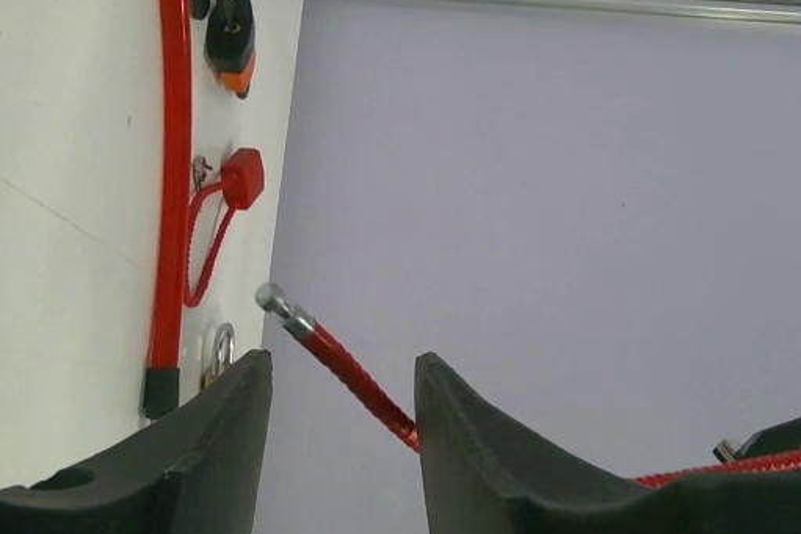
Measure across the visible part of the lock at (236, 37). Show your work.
Real size ≈ 2.8 cm
Edges: (206, 37), (254, 37)
Apparent size = 254 - 206 = 48 px
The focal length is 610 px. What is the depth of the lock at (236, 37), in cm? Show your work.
Distance from the camera = focal length * real size / apparent size = 610 * 2.8 / 48 = 35.6 cm
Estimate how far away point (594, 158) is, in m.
0.69
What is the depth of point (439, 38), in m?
0.72
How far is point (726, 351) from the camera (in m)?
0.64
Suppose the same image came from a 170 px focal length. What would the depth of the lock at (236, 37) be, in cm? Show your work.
Distance from the camera = focal length * real size / apparent size = 170 * 2.8 / 48 = 9.9 cm
